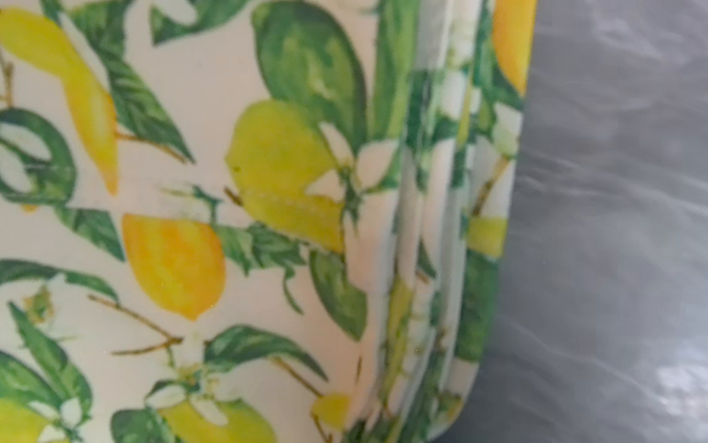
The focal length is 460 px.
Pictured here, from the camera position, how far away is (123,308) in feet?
0.355

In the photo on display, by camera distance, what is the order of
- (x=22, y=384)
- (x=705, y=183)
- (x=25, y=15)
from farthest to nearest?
(x=22, y=384), (x=25, y=15), (x=705, y=183)

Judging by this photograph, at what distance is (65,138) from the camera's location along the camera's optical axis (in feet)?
0.318

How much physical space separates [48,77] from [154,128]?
0.024 meters

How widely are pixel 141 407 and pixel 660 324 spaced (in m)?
0.115

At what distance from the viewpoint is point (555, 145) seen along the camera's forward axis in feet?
0.252

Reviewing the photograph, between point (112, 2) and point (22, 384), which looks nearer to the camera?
point (112, 2)

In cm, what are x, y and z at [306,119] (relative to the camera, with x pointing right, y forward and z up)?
(-0.8, 8.1, 1.7)

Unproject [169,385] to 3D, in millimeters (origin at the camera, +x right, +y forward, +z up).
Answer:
(-42, 112, -35)

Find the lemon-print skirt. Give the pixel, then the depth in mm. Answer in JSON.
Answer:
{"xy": [66, 147], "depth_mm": 98}

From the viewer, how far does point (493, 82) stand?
71 millimetres

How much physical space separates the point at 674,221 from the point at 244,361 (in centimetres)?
8.8

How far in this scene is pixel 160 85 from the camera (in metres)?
0.086

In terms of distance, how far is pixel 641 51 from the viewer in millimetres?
68

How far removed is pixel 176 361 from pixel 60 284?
0.104ft

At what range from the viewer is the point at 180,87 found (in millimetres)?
85

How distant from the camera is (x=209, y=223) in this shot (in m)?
0.094

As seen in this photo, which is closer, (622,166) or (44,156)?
(622,166)
